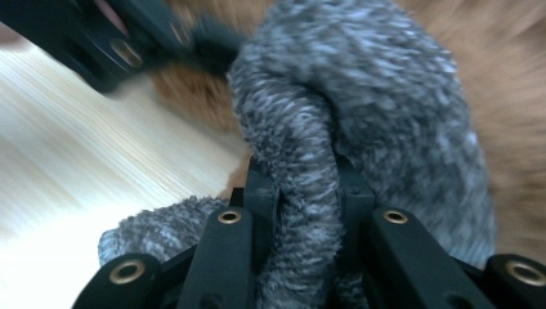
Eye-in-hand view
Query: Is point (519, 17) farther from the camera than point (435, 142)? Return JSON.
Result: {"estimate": true}
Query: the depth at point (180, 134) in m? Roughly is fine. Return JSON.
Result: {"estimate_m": 0.19}
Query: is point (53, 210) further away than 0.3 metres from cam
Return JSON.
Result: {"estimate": false}
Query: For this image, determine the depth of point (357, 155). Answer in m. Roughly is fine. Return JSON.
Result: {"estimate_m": 0.09}
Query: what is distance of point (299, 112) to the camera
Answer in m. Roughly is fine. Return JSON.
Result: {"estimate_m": 0.08}
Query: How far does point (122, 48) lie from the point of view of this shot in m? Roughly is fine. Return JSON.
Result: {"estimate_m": 0.10}
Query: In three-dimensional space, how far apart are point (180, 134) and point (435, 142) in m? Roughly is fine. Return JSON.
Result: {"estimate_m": 0.16}
